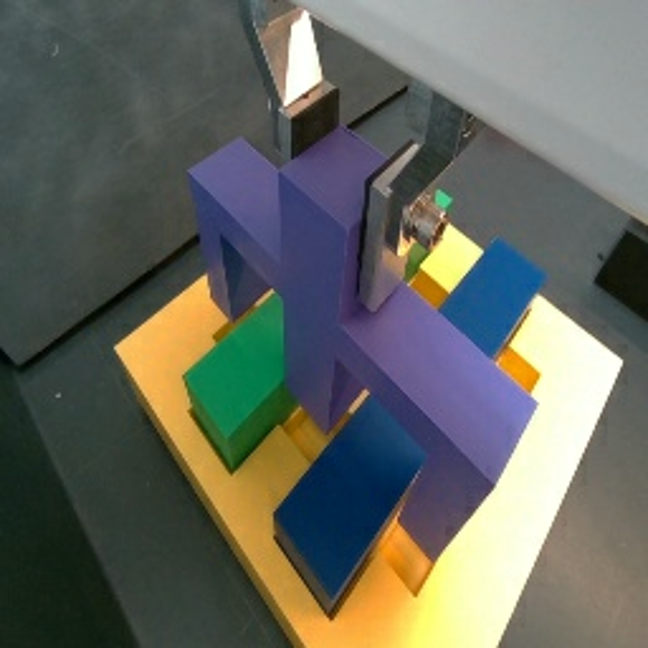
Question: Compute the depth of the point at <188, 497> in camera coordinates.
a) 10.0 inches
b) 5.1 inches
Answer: a)

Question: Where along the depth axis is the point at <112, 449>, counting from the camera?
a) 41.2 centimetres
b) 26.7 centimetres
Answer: b)

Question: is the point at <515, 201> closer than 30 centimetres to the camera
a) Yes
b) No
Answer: b)

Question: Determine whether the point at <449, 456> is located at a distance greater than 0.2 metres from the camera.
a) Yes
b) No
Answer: b)

